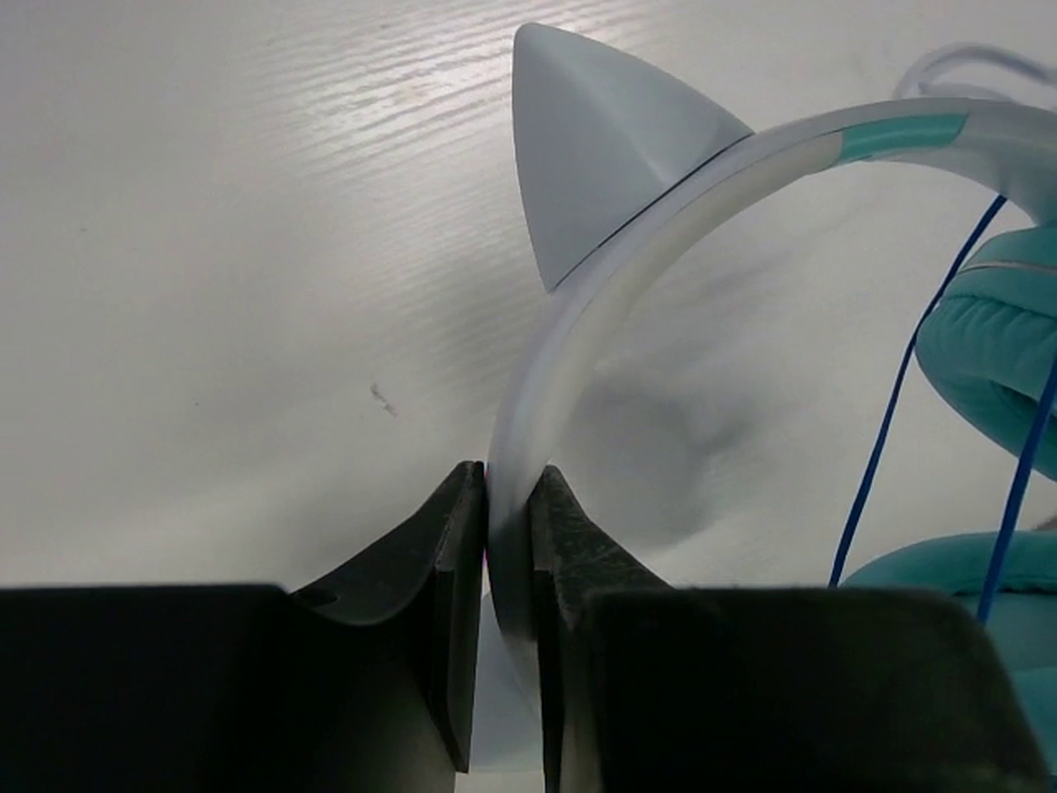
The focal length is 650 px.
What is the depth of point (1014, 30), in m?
0.279
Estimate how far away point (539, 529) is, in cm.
10.3
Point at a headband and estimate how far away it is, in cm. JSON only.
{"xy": [544, 413], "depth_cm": 11.9}
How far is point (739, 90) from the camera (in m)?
0.248
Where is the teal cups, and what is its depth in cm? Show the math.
Pixel: (991, 337)
Edges: (961, 415), (1028, 231)
Apparent size = √((1028 - 961)² + (415 - 231)²) = 196 px
True size ≈ 4.2 cm
Distance = focal length · true size / apparent size = 650 · 4.2 / 196 = 13.9 cm
